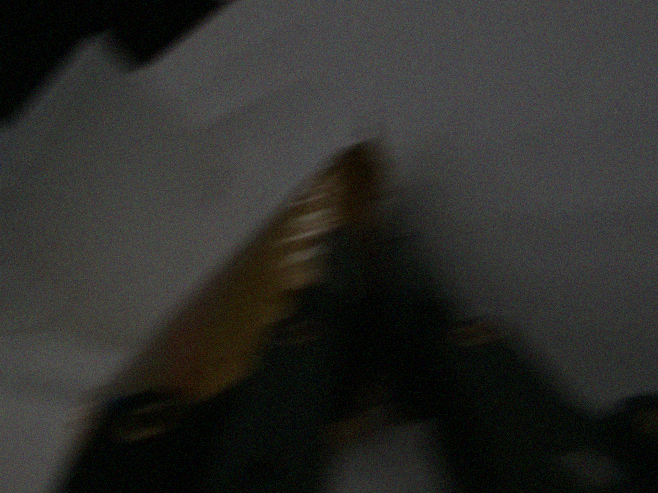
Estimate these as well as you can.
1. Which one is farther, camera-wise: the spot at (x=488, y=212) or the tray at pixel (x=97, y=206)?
The tray at pixel (x=97, y=206).
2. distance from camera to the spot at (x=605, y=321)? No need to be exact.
0.10 m.
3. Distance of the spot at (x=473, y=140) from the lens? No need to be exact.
0.15 m.
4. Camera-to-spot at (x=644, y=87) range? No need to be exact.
0.12 m.
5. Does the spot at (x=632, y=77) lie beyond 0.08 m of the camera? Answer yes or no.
Yes.
